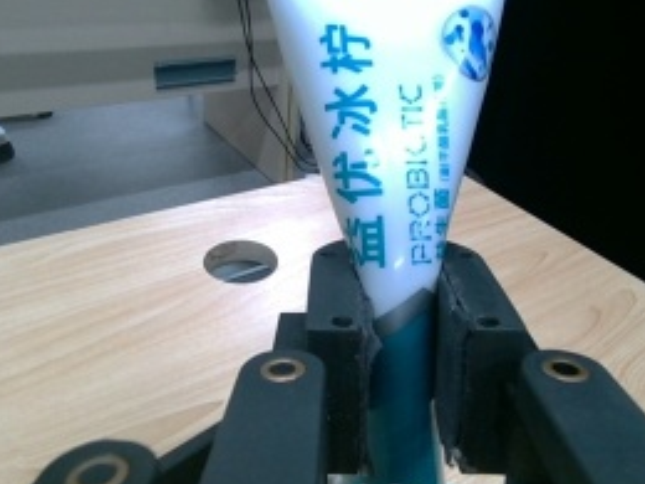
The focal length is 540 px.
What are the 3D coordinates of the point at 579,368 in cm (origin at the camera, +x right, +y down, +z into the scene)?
(3.4, 1.7, 7.1)

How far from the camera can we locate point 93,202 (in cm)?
153.4

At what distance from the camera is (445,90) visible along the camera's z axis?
0.081 m

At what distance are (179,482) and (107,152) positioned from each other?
6.191ft

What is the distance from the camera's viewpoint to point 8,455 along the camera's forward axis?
23.6 centimetres

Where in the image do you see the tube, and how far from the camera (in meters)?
(383,145), 0.082 meters

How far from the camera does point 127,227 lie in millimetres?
392

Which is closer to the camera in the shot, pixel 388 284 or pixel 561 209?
pixel 388 284

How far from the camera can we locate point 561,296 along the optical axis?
0.367 meters

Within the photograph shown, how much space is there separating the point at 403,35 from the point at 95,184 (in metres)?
1.687

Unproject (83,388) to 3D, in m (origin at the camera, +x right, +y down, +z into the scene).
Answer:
(-0.119, 0.073, 0.269)

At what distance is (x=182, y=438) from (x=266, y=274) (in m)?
0.138

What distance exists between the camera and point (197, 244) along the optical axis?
0.383 metres

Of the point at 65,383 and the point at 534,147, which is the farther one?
the point at 534,147

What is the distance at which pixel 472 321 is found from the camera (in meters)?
0.077

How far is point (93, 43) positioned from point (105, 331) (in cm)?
112.3

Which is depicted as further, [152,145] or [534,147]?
[152,145]

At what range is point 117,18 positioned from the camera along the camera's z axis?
1235mm
